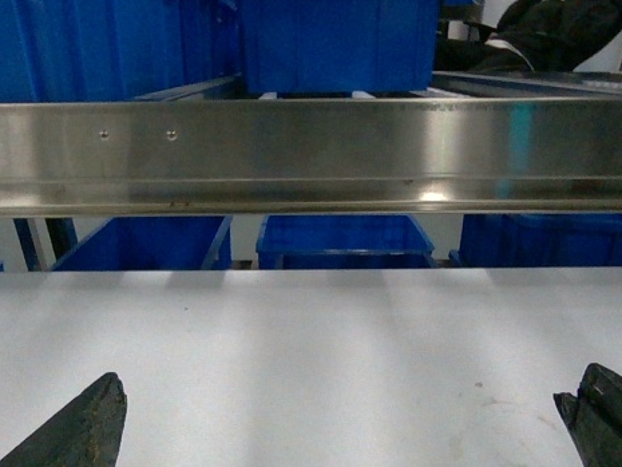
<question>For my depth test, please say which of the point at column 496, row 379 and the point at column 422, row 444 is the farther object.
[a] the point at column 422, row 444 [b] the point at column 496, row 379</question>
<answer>b</answer>
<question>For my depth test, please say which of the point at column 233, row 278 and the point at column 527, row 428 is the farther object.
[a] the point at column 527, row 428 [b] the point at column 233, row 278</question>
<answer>b</answer>
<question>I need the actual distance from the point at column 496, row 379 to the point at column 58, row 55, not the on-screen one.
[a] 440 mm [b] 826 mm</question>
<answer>a</answer>
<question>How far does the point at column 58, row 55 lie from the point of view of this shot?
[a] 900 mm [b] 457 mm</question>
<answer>b</answer>
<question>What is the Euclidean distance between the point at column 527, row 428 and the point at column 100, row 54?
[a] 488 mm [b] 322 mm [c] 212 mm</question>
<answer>a</answer>
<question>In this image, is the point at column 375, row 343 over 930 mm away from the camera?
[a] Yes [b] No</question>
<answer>b</answer>
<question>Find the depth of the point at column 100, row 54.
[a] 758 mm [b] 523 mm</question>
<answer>b</answer>
